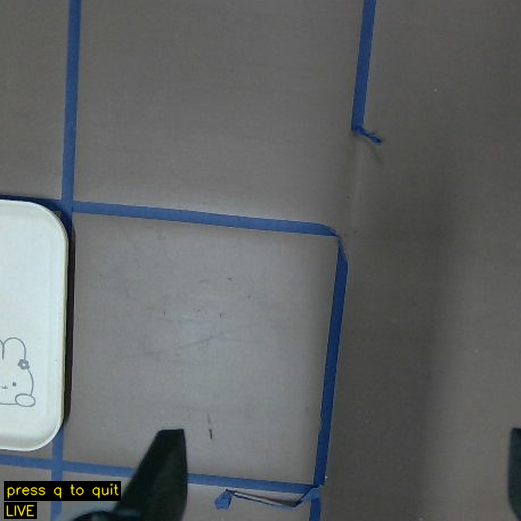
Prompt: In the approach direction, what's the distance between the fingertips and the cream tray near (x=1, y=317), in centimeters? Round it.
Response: 30 cm

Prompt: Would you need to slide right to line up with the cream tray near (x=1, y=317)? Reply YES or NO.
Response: NO

